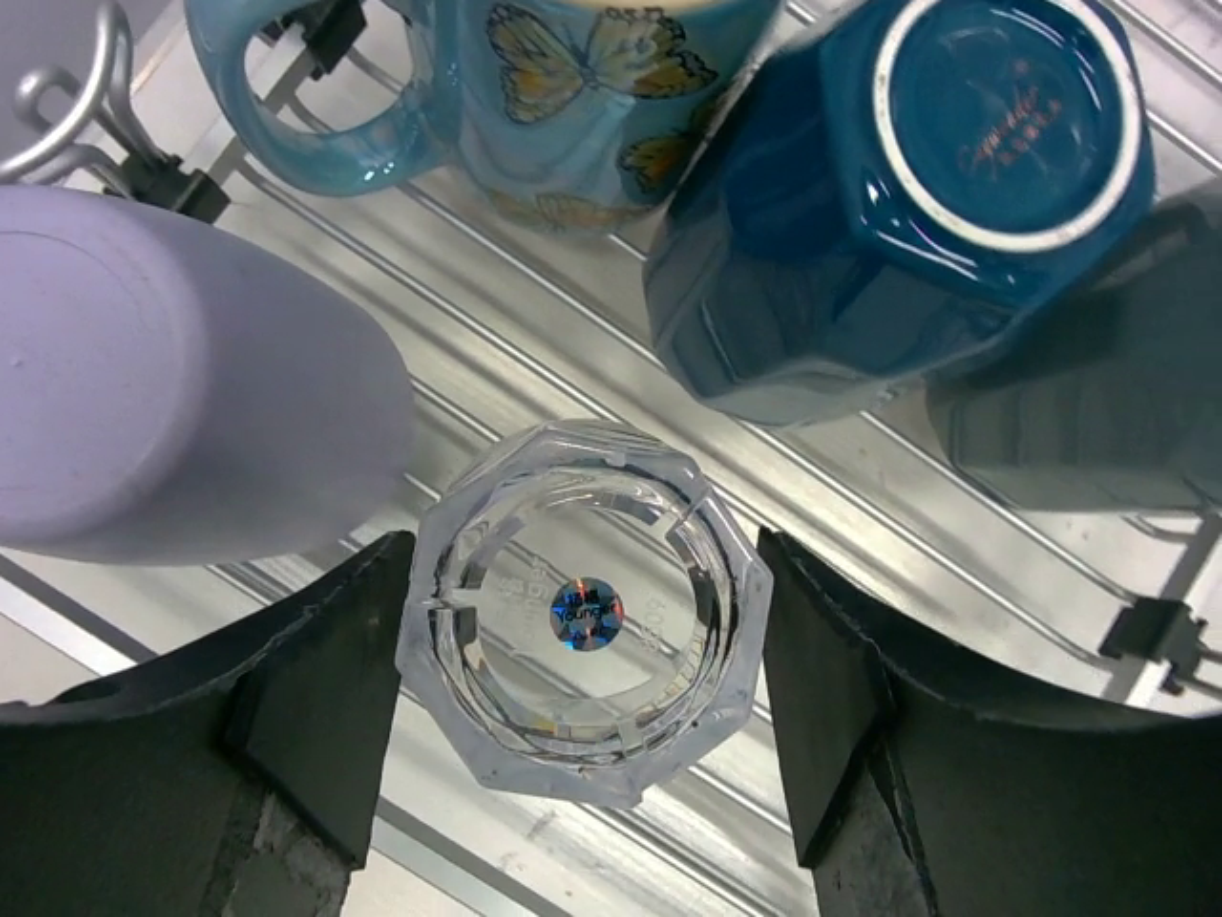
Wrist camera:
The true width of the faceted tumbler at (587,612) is 6.2 centimetres.
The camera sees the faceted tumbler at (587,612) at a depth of 13.3 centimetres.
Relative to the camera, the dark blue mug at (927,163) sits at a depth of 11.5 centimetres.
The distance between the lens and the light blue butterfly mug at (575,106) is 14.2 centimetres.
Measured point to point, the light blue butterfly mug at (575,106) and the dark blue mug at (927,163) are 6.6 centimetres apart.
